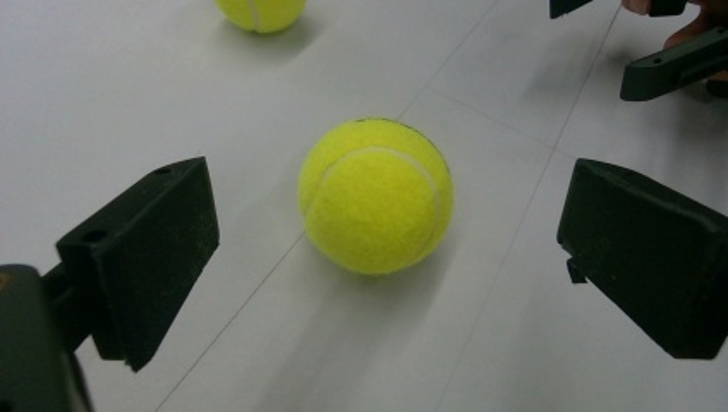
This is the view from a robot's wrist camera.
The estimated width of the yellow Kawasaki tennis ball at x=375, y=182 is 6.1 cm.
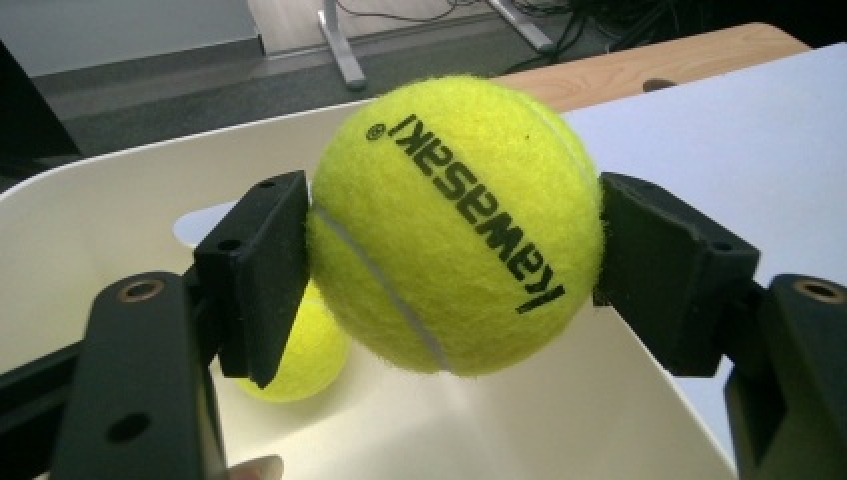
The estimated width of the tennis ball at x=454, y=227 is 6.7 cm.
